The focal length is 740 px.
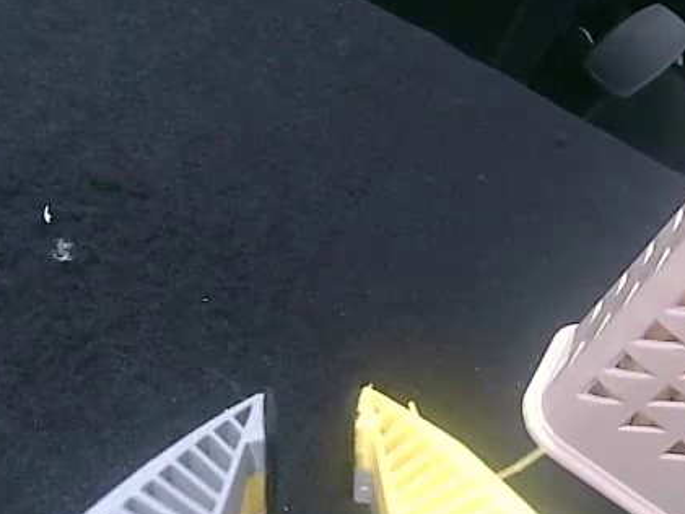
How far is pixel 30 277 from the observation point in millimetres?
236

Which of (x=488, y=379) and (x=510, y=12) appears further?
(x=510, y=12)

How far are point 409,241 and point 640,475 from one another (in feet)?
0.41

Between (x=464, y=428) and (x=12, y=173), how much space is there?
0.18 metres

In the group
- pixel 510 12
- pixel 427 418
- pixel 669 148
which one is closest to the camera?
pixel 427 418

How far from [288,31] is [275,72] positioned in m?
0.04

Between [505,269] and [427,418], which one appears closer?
[427,418]

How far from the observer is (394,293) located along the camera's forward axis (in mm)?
284

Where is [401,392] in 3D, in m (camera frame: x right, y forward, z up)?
(0.020, 0.252, -0.047)

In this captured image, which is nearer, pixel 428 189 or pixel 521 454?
pixel 521 454

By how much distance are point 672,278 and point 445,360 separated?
3.48 inches

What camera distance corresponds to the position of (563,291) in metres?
0.32

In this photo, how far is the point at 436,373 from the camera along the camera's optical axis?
26.4cm

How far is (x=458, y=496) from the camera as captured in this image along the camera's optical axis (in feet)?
0.34

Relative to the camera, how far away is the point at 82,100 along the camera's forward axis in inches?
11.79

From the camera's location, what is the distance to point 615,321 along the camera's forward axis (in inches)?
8.96

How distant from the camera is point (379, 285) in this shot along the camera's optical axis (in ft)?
0.93

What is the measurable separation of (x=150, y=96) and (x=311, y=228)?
9.1 cm

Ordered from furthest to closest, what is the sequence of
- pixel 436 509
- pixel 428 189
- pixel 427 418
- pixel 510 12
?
1. pixel 510 12
2. pixel 428 189
3. pixel 427 418
4. pixel 436 509

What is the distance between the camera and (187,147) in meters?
0.30

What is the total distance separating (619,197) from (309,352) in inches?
8.41

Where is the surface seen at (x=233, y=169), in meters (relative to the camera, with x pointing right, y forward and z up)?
(-0.044, 0.301, 0.035)

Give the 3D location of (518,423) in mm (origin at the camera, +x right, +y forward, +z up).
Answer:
(63, 260, -59)
